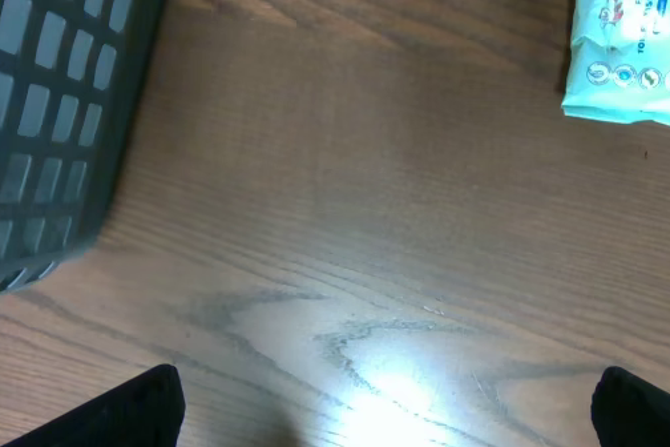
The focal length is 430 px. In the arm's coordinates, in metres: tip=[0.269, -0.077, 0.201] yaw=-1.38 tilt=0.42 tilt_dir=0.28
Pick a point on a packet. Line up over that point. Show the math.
Packet: at (634, 35)
Going straight down, the gripper lands at: (393, 273)
Gap right in the picture: about 0.144 m
Gap up in the picture: about 0.150 m
Picture right, in the arm's axes = (cos(yaw), sin(yaw)) = (cos(-1.38), sin(-1.38)) = (0.190, -0.982)
Picture up, in the arm's axes = (-sin(yaw), cos(yaw)) = (0.982, 0.190)
Move = gap right * picture right + gap up * picture up = 0.144 * (0.190, -0.982) + 0.150 * (0.982, 0.190) = (0.175, -0.113) m
New position = tip + move = (0.269, -0.077) + (0.175, -0.113) = (0.444, -0.190) m
Distance to move = sqrt(0.175^2 + (-0.113)^2) = 0.208 m
Lined up already (within 0.02 m)? 0.208 >= 0.02, so no
